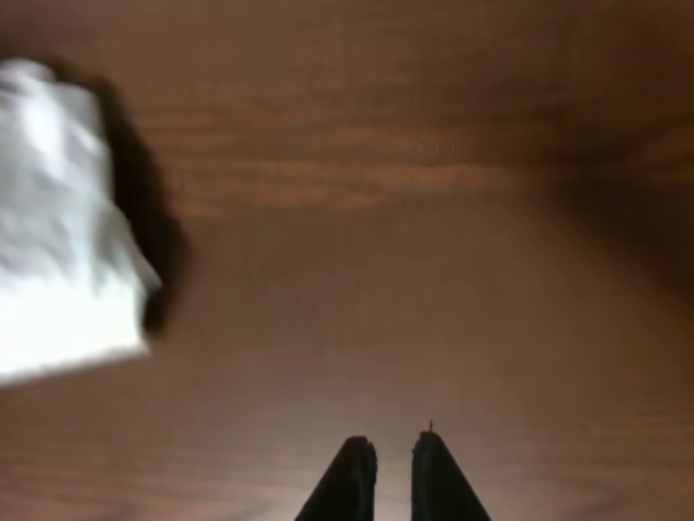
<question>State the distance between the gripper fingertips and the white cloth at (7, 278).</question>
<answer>27.9 cm</answer>
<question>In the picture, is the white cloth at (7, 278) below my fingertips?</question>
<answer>no</answer>
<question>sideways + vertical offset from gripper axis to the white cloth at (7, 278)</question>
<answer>20.2 cm left; 4.8 cm down</answer>
